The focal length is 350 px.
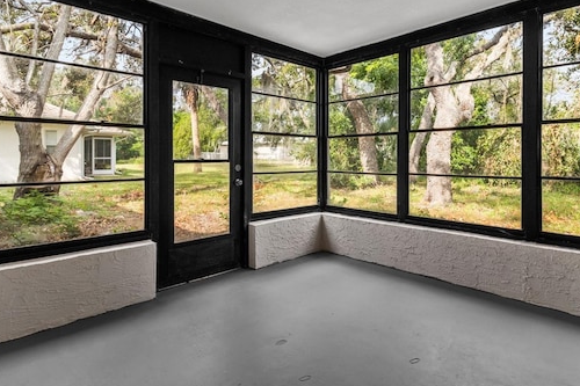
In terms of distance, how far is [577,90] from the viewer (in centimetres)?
314

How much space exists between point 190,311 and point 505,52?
13.9 ft

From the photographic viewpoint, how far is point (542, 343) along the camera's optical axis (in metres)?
2.54

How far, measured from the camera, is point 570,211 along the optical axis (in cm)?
346

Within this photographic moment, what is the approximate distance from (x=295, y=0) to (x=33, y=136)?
266 cm

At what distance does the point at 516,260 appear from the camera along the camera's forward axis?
330 centimetres

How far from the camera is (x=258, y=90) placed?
4653 mm

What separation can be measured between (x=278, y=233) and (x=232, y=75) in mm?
2137

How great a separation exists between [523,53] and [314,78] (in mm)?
2881

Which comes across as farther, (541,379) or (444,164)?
(444,164)

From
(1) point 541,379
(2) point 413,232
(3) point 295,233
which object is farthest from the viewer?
(3) point 295,233

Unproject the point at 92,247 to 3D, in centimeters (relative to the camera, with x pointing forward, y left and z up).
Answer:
(337, 180, -49)

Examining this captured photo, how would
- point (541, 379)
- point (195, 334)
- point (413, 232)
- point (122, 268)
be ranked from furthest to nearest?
point (413, 232), point (122, 268), point (195, 334), point (541, 379)

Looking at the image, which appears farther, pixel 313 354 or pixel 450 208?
pixel 450 208

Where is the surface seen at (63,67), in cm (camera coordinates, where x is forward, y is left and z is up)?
(321, 201, 112)

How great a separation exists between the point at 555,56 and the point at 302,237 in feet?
12.0

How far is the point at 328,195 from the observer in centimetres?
549

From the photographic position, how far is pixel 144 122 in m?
3.64

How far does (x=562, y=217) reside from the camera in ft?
11.1

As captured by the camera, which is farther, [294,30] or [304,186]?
[304,186]

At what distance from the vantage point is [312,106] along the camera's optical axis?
5.36 m

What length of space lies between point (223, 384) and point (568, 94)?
3924mm

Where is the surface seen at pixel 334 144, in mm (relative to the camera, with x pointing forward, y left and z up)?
(5398, -720, 776)
